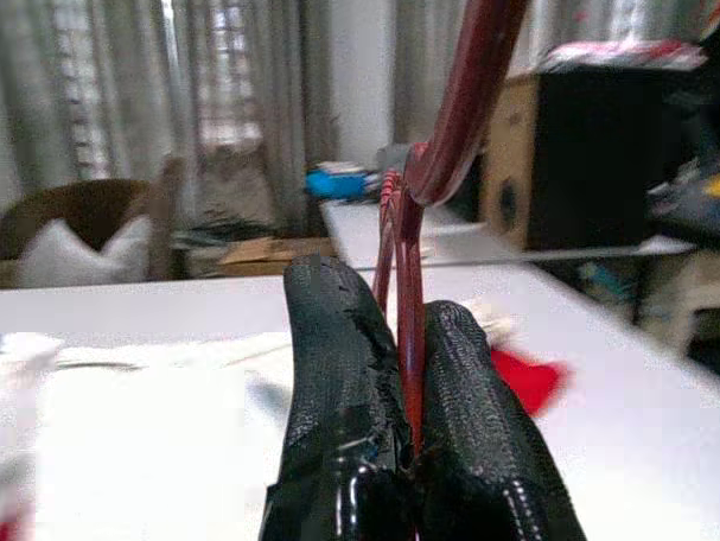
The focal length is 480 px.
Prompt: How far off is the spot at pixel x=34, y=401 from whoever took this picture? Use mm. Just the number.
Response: 286

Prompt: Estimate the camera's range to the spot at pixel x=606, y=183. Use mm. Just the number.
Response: 906

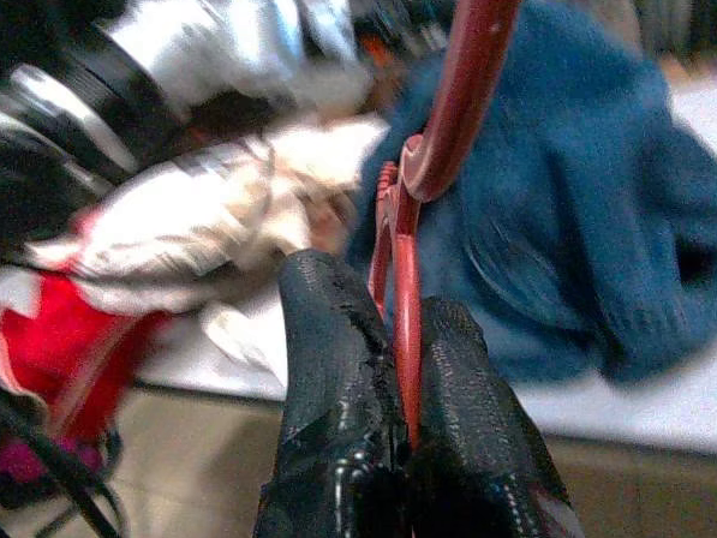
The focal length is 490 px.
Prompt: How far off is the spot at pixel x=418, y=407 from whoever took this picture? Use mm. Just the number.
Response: 67

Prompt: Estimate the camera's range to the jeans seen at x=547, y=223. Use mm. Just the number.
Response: 269

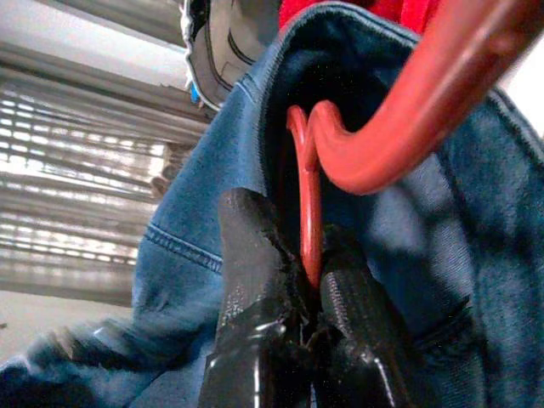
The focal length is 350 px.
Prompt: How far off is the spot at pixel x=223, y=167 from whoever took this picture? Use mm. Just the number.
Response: 149

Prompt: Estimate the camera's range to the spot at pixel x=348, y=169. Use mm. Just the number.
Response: 58

